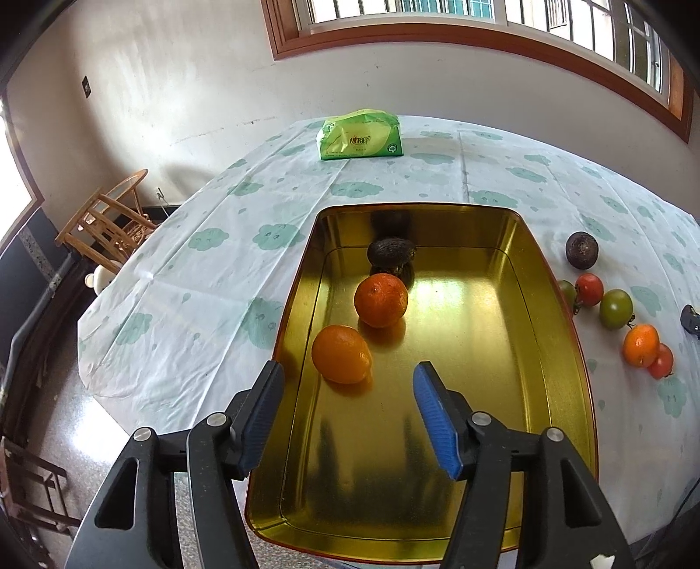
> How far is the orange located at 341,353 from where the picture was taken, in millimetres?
159 mm.
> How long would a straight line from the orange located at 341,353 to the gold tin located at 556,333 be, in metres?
0.143 m.
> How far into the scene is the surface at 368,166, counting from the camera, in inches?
14.4 in.
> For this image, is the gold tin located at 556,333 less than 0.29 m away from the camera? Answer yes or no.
Yes.
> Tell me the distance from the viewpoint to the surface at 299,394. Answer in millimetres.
171 mm.
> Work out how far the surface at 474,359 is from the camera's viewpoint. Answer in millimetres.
172 mm.
